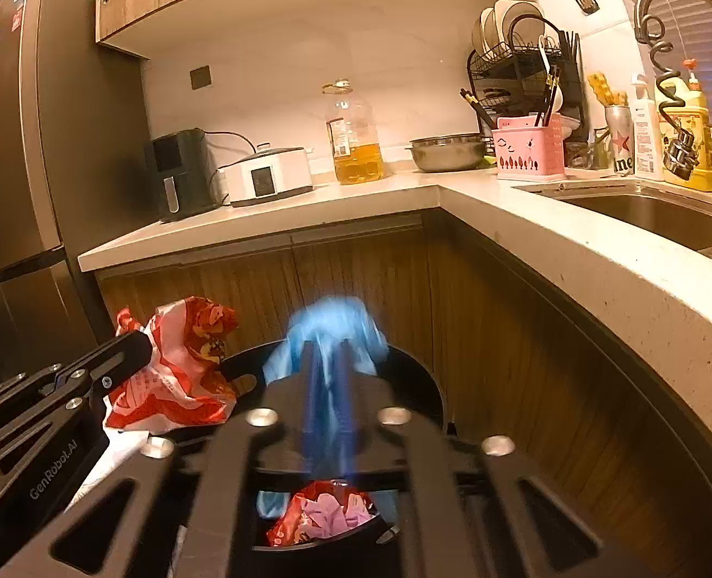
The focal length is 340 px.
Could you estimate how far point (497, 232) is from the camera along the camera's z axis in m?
0.385

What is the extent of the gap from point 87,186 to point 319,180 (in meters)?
0.794

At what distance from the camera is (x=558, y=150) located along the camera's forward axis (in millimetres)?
540

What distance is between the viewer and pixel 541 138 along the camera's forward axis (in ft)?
1.706

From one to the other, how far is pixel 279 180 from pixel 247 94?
19.66 inches

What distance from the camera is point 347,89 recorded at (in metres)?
0.907

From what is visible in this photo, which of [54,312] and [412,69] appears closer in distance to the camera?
[54,312]

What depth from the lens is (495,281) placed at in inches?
19.50

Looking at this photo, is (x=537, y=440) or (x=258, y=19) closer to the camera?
(x=537, y=440)

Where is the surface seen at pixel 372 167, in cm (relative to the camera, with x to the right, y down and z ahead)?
(5.5, -37.2, 98.2)

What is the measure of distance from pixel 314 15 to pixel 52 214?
3.749 feet

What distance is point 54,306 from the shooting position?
0.649 m

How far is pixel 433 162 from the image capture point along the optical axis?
0.980 meters

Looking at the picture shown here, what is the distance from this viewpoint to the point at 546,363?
340 millimetres

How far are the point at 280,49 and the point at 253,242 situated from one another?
33.48 inches

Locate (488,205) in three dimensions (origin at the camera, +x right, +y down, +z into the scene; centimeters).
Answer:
(17.0, -10.3, 39.4)

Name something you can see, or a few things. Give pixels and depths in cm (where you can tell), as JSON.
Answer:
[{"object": "fridge", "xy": [16, 158]}, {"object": "pink glove", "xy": [331, 509], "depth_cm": 34.6}, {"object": "L-shaped counter", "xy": [570, 245], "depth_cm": 22.4}, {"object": "blue glove", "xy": [334, 327]}, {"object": "bin", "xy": [418, 371], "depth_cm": 26.2}]

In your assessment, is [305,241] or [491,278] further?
[305,241]
